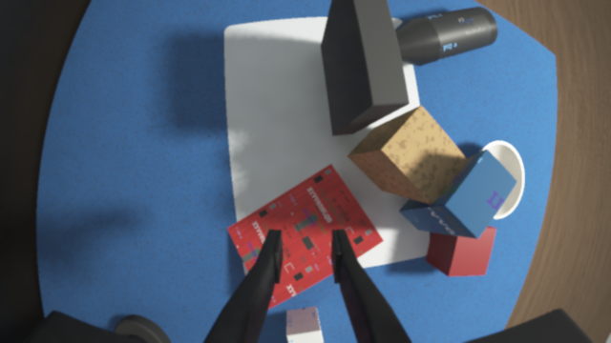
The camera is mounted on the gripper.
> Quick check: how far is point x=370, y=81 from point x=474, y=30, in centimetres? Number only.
22.3
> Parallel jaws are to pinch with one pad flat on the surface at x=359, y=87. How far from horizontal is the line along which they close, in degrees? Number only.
0
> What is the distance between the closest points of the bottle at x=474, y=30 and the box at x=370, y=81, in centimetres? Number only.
2.3
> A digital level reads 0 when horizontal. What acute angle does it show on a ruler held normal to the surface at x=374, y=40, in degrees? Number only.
90
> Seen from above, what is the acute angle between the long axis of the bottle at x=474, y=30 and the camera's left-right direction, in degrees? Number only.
23
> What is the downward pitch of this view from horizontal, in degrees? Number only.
87
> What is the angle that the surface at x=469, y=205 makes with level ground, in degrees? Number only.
16
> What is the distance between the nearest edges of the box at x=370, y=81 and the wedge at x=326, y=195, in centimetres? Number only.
3.0
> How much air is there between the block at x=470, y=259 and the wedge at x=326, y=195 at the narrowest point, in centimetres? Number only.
7.8
